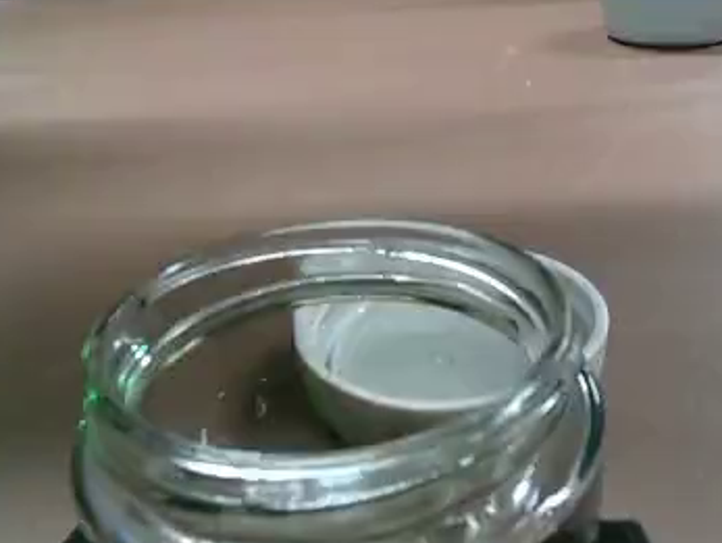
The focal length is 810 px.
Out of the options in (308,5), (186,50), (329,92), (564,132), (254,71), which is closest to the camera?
(564,132)

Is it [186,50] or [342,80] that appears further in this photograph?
[186,50]

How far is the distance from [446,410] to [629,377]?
75mm

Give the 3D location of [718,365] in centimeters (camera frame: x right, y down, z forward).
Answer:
(9.9, 2.6, 21.7)

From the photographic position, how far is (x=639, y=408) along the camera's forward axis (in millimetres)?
204

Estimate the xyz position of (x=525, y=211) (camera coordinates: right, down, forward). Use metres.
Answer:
(0.067, -0.025, 0.324)

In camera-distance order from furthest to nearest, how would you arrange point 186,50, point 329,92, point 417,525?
point 186,50 > point 329,92 > point 417,525

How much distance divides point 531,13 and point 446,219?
0.47 meters

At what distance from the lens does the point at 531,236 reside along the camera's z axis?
303mm

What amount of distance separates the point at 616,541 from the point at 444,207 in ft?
0.72

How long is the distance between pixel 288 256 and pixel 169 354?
0.04 m

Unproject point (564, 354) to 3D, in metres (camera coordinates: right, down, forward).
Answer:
(0.038, 0.015, 0.148)

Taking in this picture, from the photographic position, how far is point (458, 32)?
2.209 feet

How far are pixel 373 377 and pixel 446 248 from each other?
0.109 ft

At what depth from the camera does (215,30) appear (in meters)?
0.78

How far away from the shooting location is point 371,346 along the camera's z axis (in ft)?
0.61

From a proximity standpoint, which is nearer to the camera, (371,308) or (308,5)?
(371,308)

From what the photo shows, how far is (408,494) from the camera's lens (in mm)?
117

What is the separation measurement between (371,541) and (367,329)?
3.07 inches

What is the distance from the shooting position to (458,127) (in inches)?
17.07

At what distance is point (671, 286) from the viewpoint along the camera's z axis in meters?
0.26

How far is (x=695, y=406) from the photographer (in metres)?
0.20

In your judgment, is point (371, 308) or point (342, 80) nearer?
point (371, 308)
